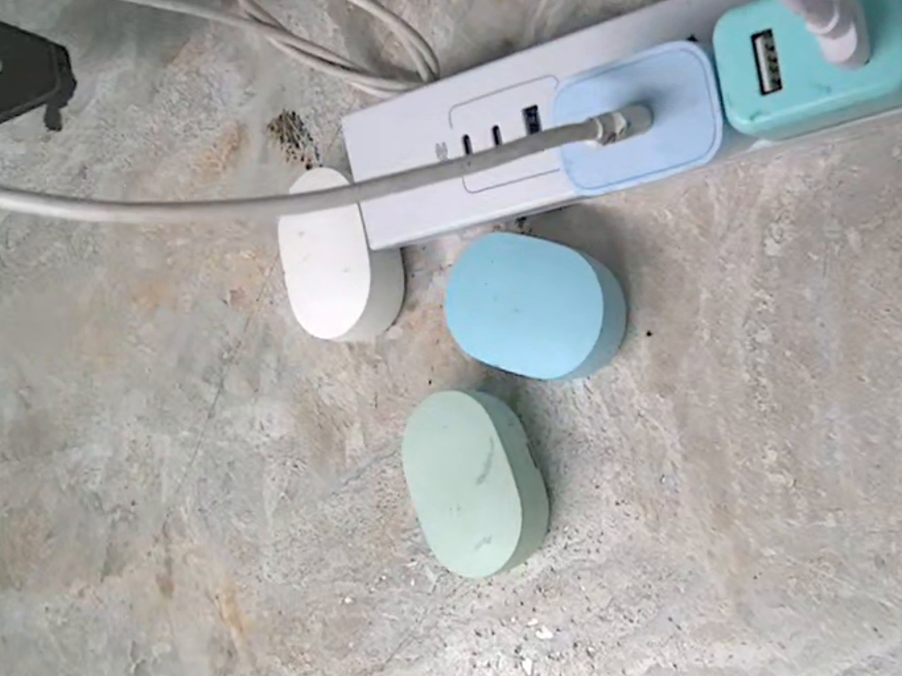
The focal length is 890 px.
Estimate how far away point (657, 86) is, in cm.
21.5
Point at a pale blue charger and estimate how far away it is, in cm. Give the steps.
Pixel: (535, 305)
Endpoints: (447, 286), (624, 330)
Size in the image = √((624 - 447)² + (330 - 286)²) = 182 px
Real size ≈ 6.0 cm
Depth = focal length × real size / size in the image = 890 × 6.0 / 182 = 29.3 cm
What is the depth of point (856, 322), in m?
0.259
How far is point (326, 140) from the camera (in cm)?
35.4
